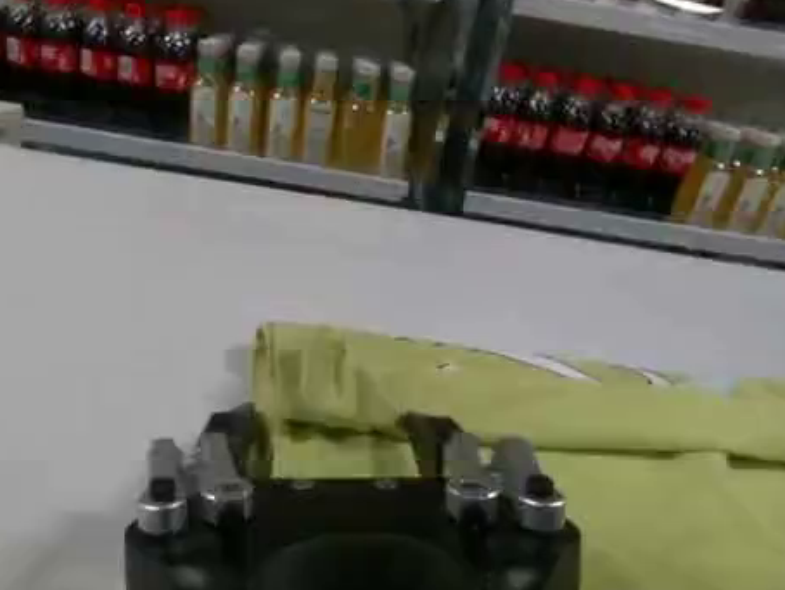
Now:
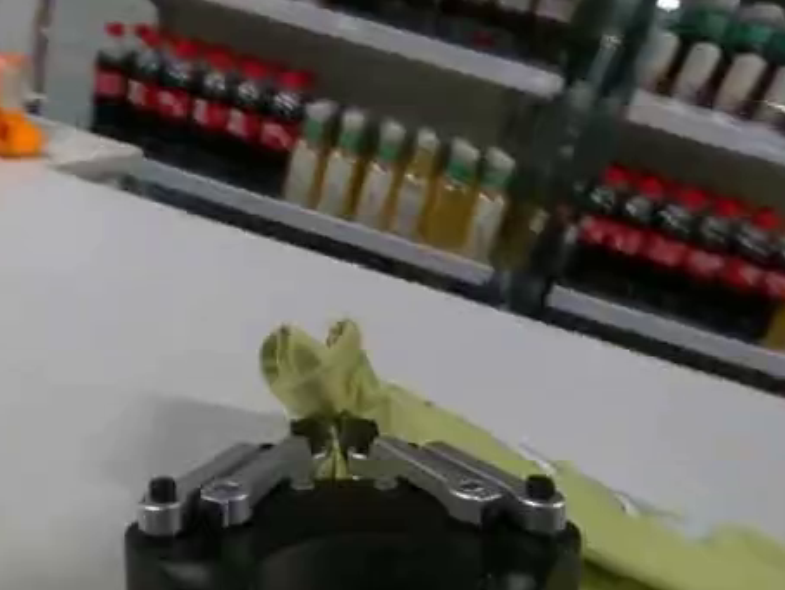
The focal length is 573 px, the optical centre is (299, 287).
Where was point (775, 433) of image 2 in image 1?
[659, 282]
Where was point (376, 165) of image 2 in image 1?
[278, 94]
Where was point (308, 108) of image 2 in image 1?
[200, 44]
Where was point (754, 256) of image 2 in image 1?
[652, 136]
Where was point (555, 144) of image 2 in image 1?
[451, 49]
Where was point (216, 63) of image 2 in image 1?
[96, 8]
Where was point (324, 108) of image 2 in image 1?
[216, 42]
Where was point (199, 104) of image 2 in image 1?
[85, 54]
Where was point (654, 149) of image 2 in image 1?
[553, 45]
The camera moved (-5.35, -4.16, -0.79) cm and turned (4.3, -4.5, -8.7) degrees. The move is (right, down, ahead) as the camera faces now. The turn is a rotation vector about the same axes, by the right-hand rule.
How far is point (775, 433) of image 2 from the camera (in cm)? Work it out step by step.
In image 1: (659, 282)
Lens distortion: small
Corrected for the turn = (659, 282) rotated by (-4.3, 4.5, 8.7) degrees = (720, 387)
Parallax in x = 720 - 775 = -55 px
Pixels from centre = 720 - 299 = 421 px
Depth = (focal length * move right - pixels from centre * move ahead) / parallax = (573 * (-5.35) - 421 * (-0.79)) / (-55) = (-3065.55 - (-332.59)) / (-55) = -2732.96 / (-55) = 49.7 cm
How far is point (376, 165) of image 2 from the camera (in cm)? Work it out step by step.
In image 1: (278, 94)
Lens distortion: small
Corrected for the turn = (278, 94) rotated by (-4.3, 4.5, 8.7) degrees = (348, 143)
Parallax in x = 348 - 376 = -28 px
Pixels from centre = 348 - 299 = 49 px
Depth = (focal length * move right - pixels from centre * move ahead) / parallax = (573 * (-5.35) - 49 * (-0.79)) / (-28) = (-3065.55 - (-38.71)) / (-28) = -3026.84 / (-28) = 108.1 cm
